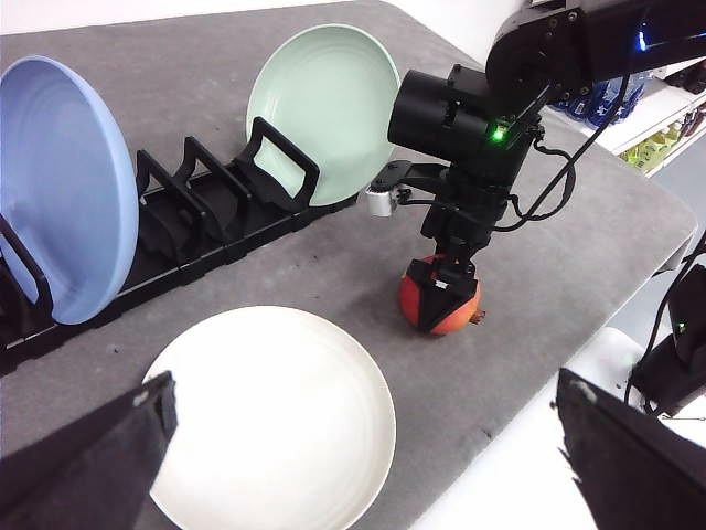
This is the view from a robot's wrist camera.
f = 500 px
nearer the camera, the spot at (487, 273) or the spot at (509, 382) ... spot at (509, 382)
the spot at (299, 21) distance from viewpoint (m) ... 0.941
the spot at (645, 55) camera depth (m) ... 0.312
distance camera to the spot at (73, 409) (m) ... 0.387
the spot at (254, 38) z-depth (m) ... 0.854
estimated 3D distance, the spot at (73, 409) to the spot at (254, 38) (m) ... 0.681
